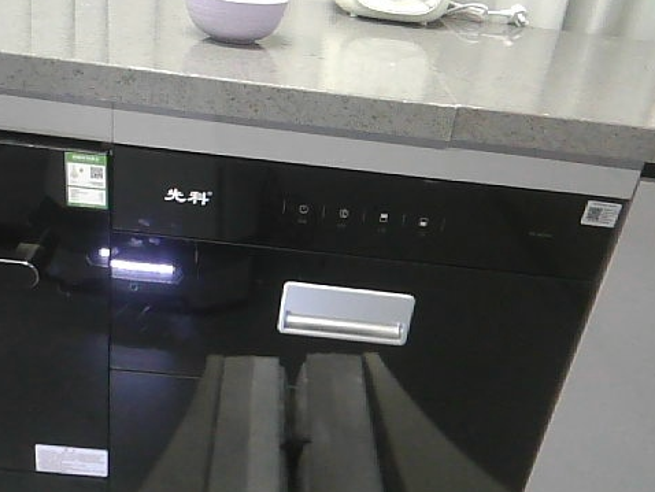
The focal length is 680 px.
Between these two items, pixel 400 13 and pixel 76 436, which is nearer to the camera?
pixel 76 436

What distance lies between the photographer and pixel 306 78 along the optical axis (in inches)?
29.31

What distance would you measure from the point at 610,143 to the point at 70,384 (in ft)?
2.367

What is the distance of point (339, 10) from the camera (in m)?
1.193

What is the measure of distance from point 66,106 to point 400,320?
470 mm

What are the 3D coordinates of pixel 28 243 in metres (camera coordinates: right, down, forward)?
(-0.350, -0.003, 0.781)

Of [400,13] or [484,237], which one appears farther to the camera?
[400,13]

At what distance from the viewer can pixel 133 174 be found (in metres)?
0.754

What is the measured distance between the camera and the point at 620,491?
1039 mm

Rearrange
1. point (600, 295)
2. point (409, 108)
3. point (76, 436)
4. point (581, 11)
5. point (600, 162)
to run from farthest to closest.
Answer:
point (581, 11) → point (76, 436) → point (600, 295) → point (600, 162) → point (409, 108)

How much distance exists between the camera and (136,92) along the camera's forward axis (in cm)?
70.1

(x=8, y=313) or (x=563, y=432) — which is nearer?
(x=8, y=313)

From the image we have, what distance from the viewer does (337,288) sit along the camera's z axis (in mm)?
839

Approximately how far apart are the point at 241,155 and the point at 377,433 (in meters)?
0.678

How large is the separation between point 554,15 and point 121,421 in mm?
1058

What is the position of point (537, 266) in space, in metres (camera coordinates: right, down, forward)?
(0.253, 0.024, 0.839)

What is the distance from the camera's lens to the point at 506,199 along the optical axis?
2.611 feet

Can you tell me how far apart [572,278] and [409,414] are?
0.805 meters

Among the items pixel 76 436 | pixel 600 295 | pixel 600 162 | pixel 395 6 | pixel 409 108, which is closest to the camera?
pixel 409 108

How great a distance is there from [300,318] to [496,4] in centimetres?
79.2

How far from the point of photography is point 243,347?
86.8 centimetres

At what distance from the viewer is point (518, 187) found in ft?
2.585

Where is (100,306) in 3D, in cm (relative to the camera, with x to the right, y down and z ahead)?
(-28.1, 7.5, 83.1)
